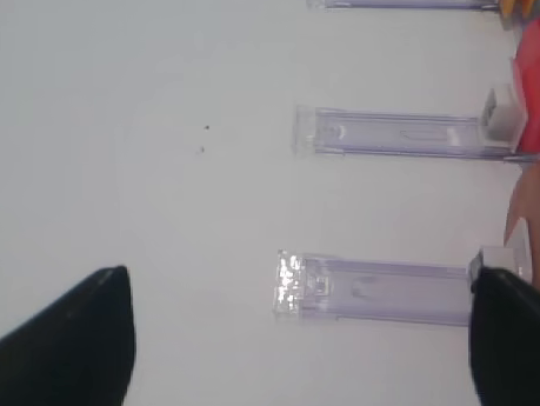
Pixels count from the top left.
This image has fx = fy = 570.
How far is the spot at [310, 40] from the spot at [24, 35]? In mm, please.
236
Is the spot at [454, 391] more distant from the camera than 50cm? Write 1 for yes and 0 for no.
0
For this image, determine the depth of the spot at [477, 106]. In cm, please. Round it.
40
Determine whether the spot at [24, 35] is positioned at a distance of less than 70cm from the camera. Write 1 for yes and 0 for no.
1
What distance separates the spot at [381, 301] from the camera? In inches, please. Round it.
13
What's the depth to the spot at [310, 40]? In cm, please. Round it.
45
